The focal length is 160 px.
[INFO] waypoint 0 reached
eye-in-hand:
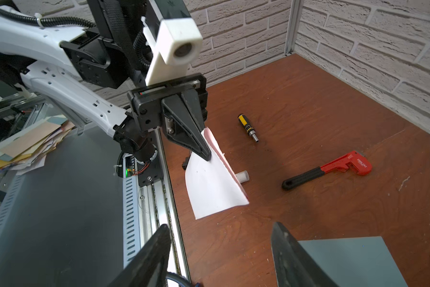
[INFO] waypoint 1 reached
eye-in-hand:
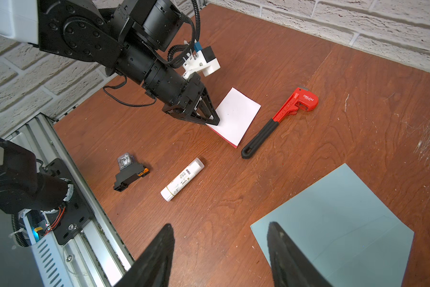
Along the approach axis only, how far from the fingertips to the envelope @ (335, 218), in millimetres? Approx. 129 mm.
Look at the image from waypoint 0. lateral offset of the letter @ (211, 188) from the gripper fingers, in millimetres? Left by 9 mm.
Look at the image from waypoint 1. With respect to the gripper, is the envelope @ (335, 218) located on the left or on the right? Right.
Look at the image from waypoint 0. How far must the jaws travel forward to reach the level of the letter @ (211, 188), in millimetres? Approx. 89 mm.
